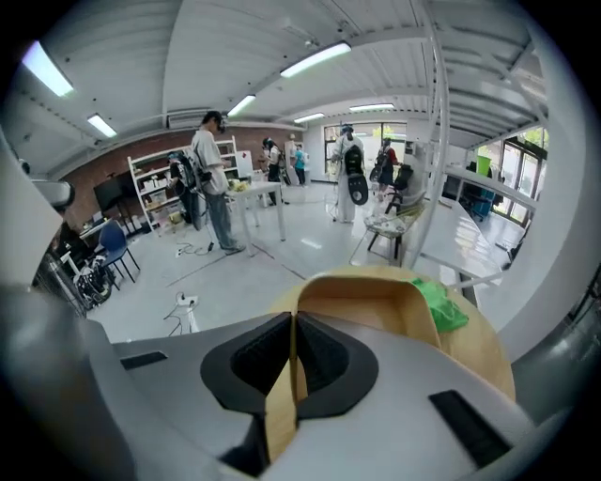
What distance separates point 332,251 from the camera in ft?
5.715

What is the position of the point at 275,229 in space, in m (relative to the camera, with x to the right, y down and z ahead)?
(-0.397, -0.183, 2.333)

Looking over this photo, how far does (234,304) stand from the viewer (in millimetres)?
1121

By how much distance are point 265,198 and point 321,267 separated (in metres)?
2.686

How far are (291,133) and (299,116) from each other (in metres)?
1.001

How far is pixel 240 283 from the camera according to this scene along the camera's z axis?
133.6cm

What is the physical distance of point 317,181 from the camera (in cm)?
627.8

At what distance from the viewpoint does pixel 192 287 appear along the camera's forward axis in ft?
4.171

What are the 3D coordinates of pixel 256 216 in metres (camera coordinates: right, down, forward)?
(-0.775, -0.439, 2.501)

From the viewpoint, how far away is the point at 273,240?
2020 mm

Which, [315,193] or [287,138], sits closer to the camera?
[315,193]

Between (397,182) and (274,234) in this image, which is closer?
(274,234)

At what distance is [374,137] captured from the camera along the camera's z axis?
417.7cm

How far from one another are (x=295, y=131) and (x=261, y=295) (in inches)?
265.34

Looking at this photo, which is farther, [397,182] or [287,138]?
[287,138]

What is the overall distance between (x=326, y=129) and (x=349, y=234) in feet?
17.613

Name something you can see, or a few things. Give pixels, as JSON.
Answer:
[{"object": "round wooden table", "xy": [481, 355]}, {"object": "wooden container", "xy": [374, 302]}]

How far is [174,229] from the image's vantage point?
2702 millimetres
